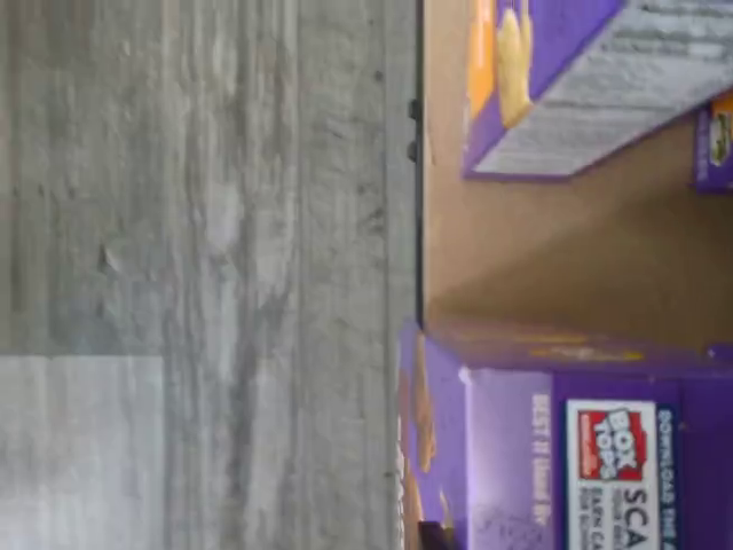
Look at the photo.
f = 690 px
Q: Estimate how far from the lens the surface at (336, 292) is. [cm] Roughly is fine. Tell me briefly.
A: Close to 38 centimetres.
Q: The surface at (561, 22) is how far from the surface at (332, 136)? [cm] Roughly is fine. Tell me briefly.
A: About 24 centimetres apart.
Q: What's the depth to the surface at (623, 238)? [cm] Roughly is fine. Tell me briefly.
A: Roughly 32 centimetres.
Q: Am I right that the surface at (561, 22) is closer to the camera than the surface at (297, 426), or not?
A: yes
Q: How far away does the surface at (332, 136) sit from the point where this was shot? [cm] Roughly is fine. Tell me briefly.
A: 38 centimetres or so.
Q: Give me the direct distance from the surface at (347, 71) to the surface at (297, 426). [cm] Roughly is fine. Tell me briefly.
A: Close to 20 centimetres.
